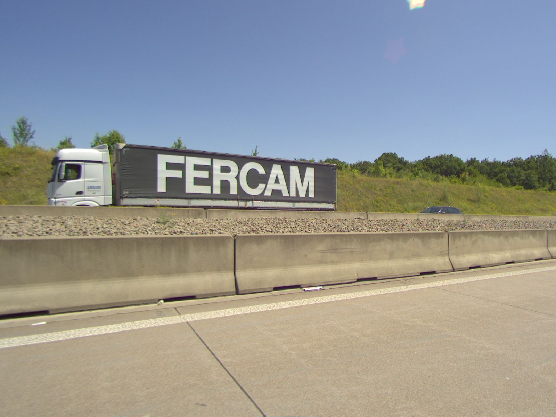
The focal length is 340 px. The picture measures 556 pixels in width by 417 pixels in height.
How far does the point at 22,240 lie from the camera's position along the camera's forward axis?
4.92 meters

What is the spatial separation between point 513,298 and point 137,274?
647 cm

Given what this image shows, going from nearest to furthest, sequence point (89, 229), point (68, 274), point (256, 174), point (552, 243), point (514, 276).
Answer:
point (68, 274)
point (89, 229)
point (514, 276)
point (552, 243)
point (256, 174)

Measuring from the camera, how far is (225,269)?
6.14 meters

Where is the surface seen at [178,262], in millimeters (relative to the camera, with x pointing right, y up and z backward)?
(-1666, -880, -5839)

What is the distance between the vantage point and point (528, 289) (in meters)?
6.52

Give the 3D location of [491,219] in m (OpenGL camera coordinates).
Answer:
(9.49, -0.48, -14.68)

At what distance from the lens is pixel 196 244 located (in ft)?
19.5

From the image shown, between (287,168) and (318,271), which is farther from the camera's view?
(287,168)

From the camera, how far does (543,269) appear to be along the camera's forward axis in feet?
29.5

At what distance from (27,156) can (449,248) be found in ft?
106

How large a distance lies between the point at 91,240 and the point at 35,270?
0.77m

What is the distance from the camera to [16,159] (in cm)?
2813

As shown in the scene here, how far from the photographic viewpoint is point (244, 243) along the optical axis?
20.8 ft

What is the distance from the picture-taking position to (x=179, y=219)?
8.24 m

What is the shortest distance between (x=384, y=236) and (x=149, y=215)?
5748 millimetres

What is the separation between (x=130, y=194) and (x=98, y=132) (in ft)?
72.8

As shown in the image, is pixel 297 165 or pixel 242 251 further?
pixel 297 165

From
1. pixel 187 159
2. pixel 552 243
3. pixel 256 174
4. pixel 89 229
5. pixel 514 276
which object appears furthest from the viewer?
pixel 256 174

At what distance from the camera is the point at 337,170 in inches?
938

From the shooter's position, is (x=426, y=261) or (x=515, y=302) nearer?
(x=515, y=302)

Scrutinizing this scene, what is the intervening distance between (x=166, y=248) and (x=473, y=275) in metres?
6.95

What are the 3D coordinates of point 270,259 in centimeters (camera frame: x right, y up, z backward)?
(-14, -93, -657)
